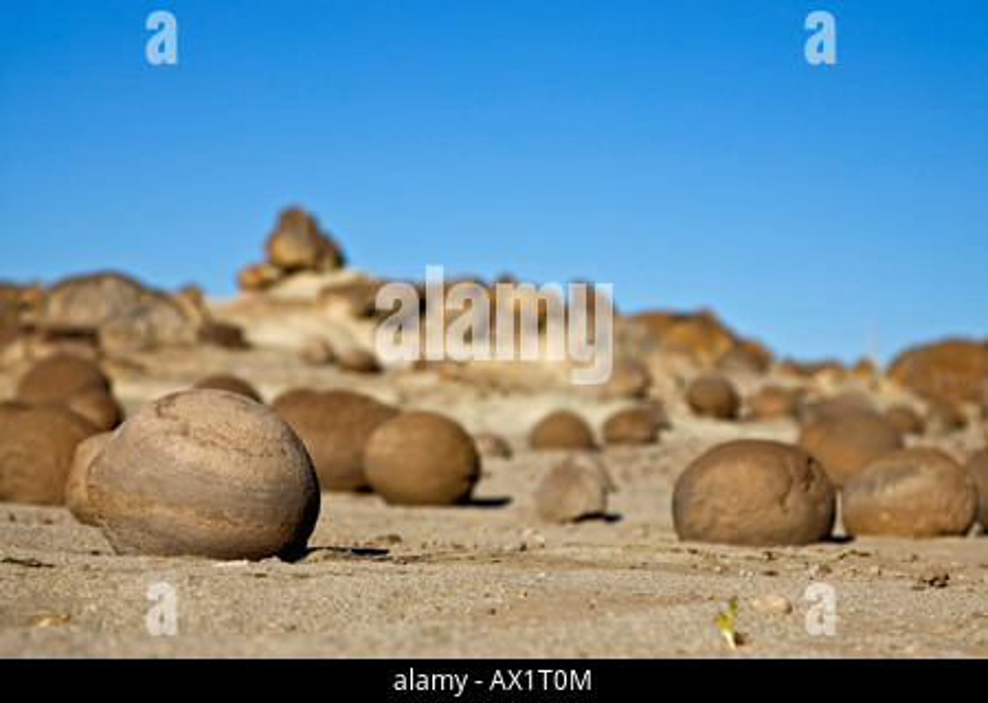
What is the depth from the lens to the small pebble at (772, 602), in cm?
676.0
